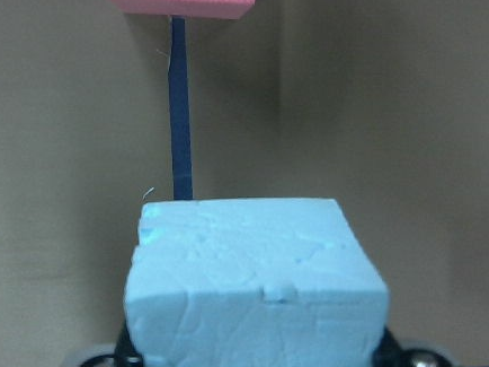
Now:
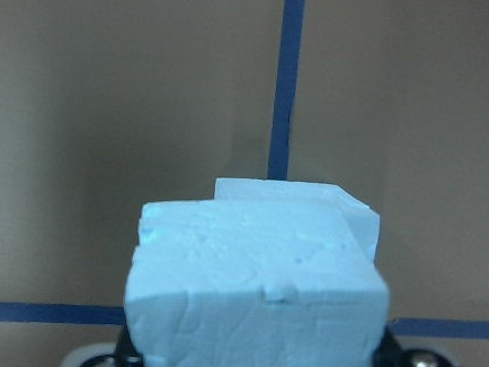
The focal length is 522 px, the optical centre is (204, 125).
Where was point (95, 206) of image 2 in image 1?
[462, 280]
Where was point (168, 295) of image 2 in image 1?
moved
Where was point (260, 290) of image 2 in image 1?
moved
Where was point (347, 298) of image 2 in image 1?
moved
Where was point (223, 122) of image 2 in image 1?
out of view
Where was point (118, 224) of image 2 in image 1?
[483, 294]
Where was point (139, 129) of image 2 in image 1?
out of view
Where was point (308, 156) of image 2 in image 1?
out of view
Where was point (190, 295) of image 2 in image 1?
moved
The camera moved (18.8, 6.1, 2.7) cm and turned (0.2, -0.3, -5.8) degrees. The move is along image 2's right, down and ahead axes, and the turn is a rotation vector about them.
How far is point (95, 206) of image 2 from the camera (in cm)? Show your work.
In image 1: (462, 280)
Lens distortion: small
Without the rotation = (462, 280) rotated by (-0.2, 0.3, 5.8) degrees = (449, 308)
Parallax in x = 449 - 95 = 354 px
Pixels from centre = 449 - 204 = 245 px
Depth = (focal length * move right - pixels from centre * move ahead) / parallax = (522 * 18.8 - 245 * 2.7) / 354 = (9813.6 - 661.5) / 354 = 9152.1 / 354 = 25.9 cm
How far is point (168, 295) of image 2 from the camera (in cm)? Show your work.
In image 1: it moved, so can't triangulate
Depth: about 11.4 cm
